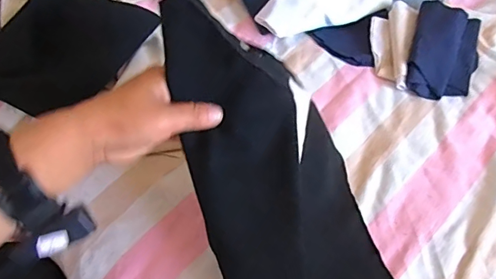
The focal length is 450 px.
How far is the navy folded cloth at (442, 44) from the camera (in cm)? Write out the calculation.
Edge pixels: (437, 1), (437, 100)
True size ≈ 13.3 cm
Size in the image = 100 - 1 = 99 px
Distance from the camera = focal length × true size / size in the image = 450 × 13.3 / 99 = 60.5 cm
